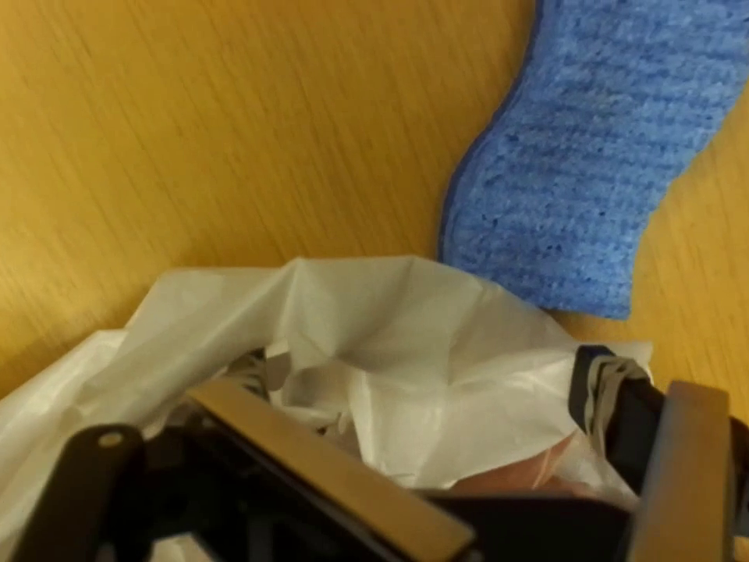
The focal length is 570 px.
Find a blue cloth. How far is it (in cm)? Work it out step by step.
Pixel: (591, 171)
Edge pixels: (511, 86), (685, 170)
Size in pixels = √((685 − 511)² + (170 − 86)²) = 193 px
Real size ≈ 6.0 cm
Depth = focal length × real size ÷ size in pixels = 570 × 6.0 ÷ 193 = 17.7 cm
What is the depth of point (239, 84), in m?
0.197
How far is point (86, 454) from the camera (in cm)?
9.9
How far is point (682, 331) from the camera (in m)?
0.218
